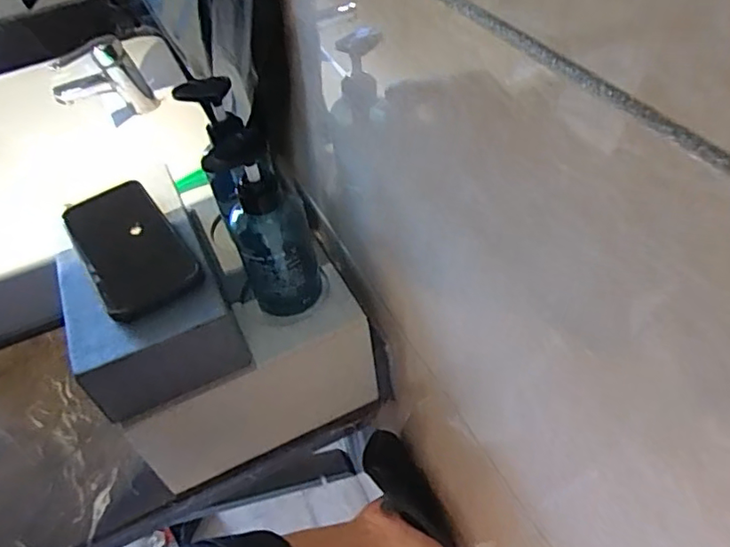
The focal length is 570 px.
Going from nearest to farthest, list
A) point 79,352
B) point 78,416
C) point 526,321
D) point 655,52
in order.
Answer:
point 655,52, point 526,321, point 79,352, point 78,416

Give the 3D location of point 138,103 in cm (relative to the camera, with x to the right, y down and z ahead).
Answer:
(-35.1, -26.4, 88.8)

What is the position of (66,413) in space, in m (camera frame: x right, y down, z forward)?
(-0.340, 0.159, 0.651)

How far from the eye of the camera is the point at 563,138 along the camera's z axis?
205mm

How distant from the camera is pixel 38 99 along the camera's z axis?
101.1 cm

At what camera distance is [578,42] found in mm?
183

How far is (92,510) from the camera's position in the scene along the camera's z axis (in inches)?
22.10

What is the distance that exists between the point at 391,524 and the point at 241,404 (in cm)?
18.4

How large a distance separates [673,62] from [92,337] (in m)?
0.429

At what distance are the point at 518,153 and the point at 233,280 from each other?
38.4cm

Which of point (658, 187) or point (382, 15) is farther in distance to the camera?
point (382, 15)

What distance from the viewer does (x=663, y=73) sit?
6.19 inches

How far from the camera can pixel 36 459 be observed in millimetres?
608

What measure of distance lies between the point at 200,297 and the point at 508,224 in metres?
0.283

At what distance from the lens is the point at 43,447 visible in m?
0.618

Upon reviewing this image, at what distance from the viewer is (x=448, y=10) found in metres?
0.243

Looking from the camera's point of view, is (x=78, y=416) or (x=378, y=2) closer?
(x=378, y=2)

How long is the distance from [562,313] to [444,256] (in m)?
0.114

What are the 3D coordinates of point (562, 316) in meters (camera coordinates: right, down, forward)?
(0.086, 0.019, 0.250)

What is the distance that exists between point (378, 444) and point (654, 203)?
21.15 inches

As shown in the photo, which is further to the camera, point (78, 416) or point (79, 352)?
point (78, 416)

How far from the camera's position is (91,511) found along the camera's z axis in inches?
22.05

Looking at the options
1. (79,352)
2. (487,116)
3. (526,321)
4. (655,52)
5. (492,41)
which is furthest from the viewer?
(79,352)
